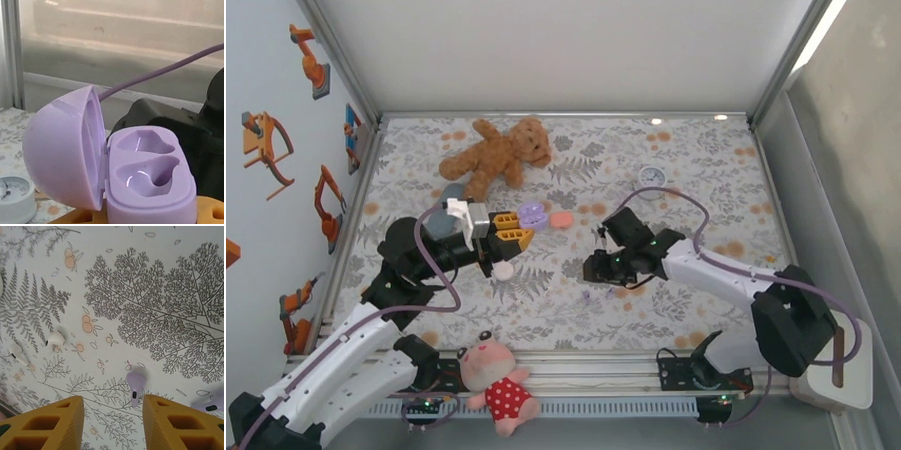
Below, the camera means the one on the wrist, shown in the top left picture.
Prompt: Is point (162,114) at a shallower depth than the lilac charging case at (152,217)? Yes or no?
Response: No

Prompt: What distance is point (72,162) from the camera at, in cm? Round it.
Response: 7 centimeters

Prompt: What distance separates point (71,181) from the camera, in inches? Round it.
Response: 3 inches

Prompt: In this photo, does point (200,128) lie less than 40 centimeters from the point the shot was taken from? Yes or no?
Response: Yes

